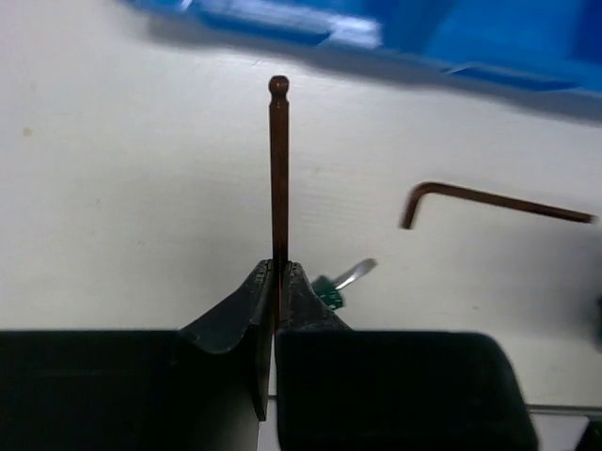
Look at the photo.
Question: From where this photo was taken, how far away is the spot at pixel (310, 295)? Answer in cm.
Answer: Maybe 10.5 cm.

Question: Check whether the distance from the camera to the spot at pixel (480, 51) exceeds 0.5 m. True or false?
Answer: false

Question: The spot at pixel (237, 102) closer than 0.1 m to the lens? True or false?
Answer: false

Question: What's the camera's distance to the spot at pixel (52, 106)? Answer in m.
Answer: Looks like 0.245 m.

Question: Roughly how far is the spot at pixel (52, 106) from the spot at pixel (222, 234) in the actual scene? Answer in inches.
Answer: 5.6 in or so.

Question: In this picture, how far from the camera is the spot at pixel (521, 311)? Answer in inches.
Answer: About 12.8 in from the camera.

